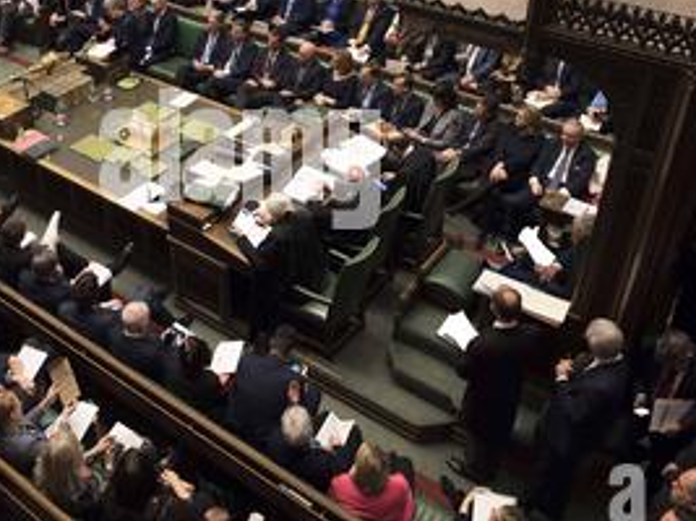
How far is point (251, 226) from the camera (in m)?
6.43
